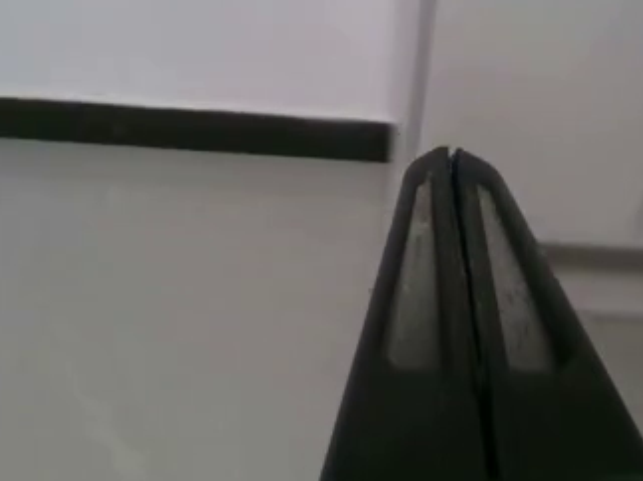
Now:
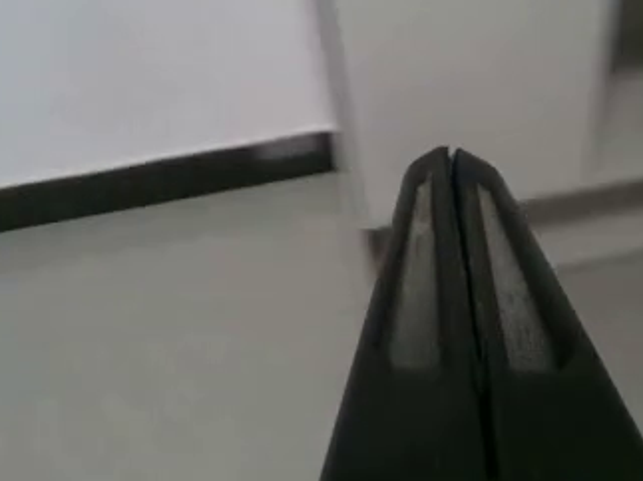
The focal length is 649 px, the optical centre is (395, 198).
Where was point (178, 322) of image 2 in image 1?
[203, 273]
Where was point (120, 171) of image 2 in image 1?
[182, 113]
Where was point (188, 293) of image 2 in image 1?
[218, 246]
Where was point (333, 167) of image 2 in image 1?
[386, 160]
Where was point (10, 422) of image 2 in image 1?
[27, 327]
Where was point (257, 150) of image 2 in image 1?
[317, 125]
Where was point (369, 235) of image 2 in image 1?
hidden
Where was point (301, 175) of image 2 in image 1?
[352, 159]
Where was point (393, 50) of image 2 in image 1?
[482, 76]
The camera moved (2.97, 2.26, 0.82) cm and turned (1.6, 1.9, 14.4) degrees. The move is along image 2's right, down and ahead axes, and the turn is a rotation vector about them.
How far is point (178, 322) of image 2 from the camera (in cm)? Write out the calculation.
Match in image 1: (203, 273)
Lens distortion: small
With the camera's turn undone = (203, 273) rotated by (-1.6, -1.9, -14.4) degrees = (206, 341)
Shift in x = 206 - 178 = 28 px
Pixels from centre = 206 - 395 = -189 px
Depth = (focal length * move right - pixels from centre * move ahead) / shift = (649 * 2.97 - (-189) * 0.82) / 28 = (1927.53 - (-154.98)) / 28 = 2082.51 / 28 = 74.4 cm
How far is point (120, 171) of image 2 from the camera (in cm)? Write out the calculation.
Match in image 1: (182, 113)
Lens distortion: small
With the camera's turn undone = (182, 113) rotated by (-1.6, -1.9, -14.4) degrees = (146, 189)
Shift in x = 146 - 120 = 26 px
Pixels from centre = 146 - 395 = -249 px
Depth = (focal length * move right - pixels from centre * move ahead) / shift = (649 * 2.97 - (-249) * 0.82) / 26 = (1927.53 - (-204.18)) / 26 = 2131.71 / 26 = 82.0 cm
